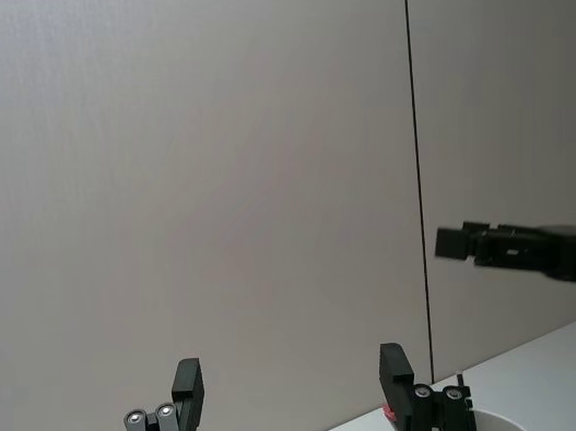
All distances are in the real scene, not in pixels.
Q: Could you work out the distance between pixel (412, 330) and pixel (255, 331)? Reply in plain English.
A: That's roughly 0.228 m.
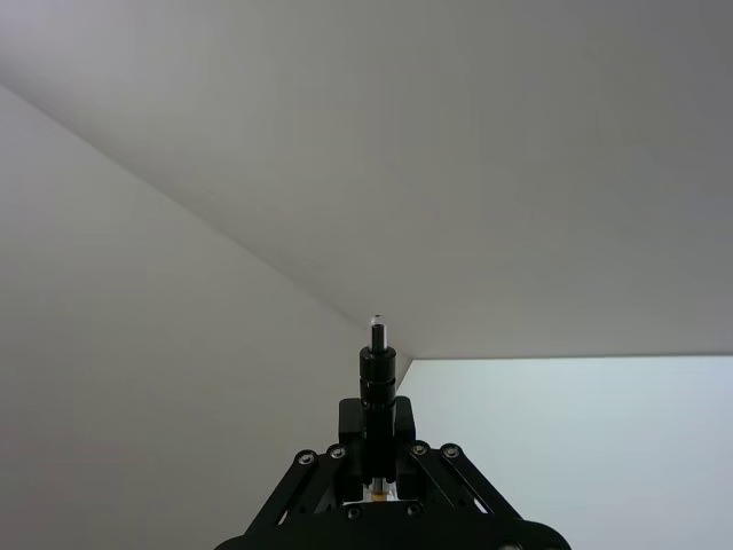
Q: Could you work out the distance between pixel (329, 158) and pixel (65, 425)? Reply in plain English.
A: That's roughly 0.648 m.
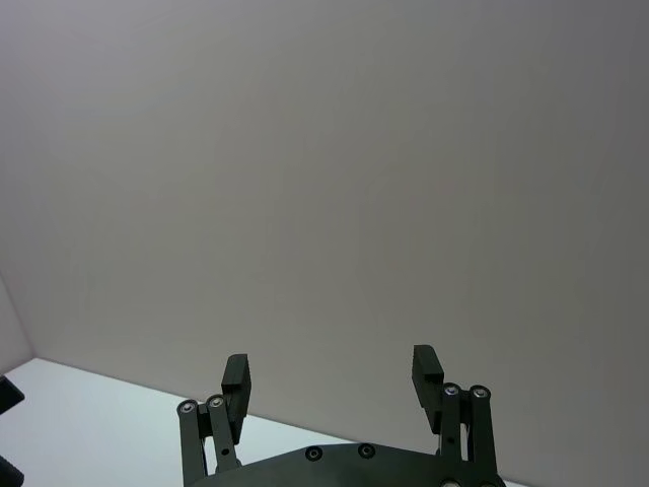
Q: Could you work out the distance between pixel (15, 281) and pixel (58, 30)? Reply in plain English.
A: That's roughly 0.520 m.
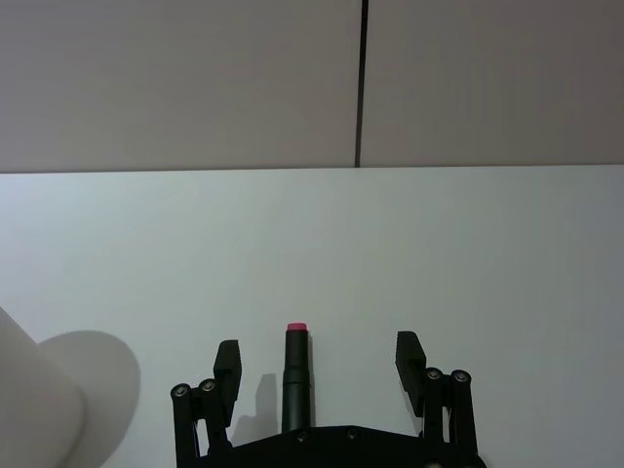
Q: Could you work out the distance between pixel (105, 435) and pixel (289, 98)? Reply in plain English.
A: That's roughly 0.258 m.
